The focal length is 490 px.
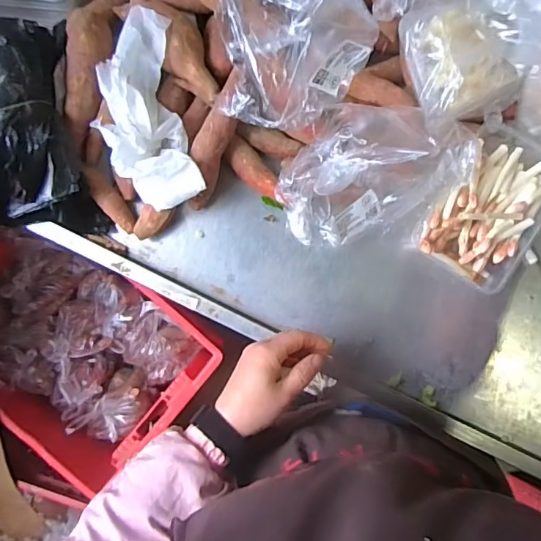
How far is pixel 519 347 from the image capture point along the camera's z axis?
1.877 ft

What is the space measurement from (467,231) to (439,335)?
0.403 ft

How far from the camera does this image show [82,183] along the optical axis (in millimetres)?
561

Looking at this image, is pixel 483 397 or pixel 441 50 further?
pixel 483 397

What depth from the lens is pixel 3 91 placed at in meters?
0.522

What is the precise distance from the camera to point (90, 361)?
3.837ft

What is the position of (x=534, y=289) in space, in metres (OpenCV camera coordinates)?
(0.304, 0.022, 0.570)

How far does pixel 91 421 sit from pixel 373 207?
0.947m

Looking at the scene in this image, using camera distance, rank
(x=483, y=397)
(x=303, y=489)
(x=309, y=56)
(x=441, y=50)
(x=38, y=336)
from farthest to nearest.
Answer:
1. (x=38, y=336)
2. (x=483, y=397)
3. (x=309, y=56)
4. (x=441, y=50)
5. (x=303, y=489)

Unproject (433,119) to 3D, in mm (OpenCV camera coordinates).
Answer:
(162, -149, 491)

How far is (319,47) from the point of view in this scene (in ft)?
1.697

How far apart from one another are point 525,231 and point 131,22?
48.1cm

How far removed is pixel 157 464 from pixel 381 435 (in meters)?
0.197

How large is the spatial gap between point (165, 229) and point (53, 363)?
734mm

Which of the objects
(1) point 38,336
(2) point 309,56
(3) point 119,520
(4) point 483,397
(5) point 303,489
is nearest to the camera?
(5) point 303,489

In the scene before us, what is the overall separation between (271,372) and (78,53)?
0.409 meters

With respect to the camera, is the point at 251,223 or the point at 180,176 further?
the point at 251,223

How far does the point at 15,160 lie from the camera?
52.2 cm

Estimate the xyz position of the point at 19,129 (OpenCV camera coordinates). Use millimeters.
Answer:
(-264, -148, 521)

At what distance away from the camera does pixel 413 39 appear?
48.3 cm

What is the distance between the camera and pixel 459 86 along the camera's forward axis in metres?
0.475

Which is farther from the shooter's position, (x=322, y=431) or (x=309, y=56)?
(x=309, y=56)

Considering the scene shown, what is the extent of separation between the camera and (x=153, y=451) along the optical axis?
0.421 meters
